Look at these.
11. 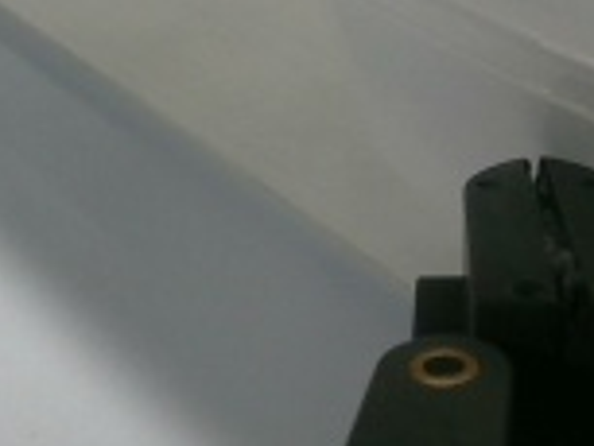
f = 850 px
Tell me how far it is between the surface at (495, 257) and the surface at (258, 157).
9.9cm.
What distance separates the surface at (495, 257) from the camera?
8.4cm.
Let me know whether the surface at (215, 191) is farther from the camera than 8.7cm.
Yep.
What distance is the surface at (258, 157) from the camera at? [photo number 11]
17.7cm.
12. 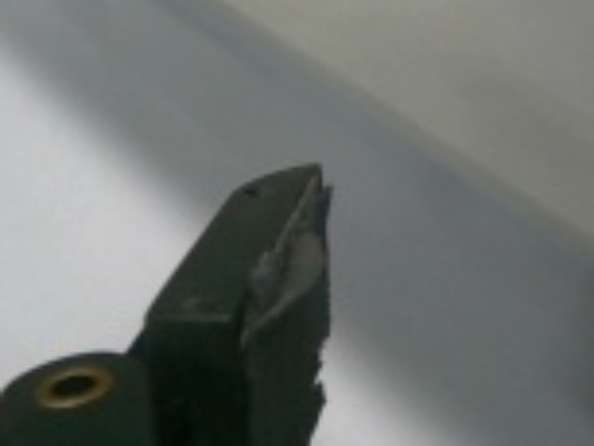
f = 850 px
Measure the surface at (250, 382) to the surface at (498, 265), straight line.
10.3cm.
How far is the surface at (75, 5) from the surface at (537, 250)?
15.4cm.
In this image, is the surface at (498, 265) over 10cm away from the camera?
Yep.
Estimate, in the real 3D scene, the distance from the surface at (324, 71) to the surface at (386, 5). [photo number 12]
2.2cm.
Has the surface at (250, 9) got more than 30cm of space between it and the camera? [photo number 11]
Nope.
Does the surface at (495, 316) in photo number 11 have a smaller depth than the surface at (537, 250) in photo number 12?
Yep.
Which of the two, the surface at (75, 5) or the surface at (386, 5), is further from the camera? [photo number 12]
The surface at (75, 5).
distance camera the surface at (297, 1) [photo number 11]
19.8cm.
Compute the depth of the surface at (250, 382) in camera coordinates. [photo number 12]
7.4cm.
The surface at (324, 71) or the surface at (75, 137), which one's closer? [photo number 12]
The surface at (324, 71).
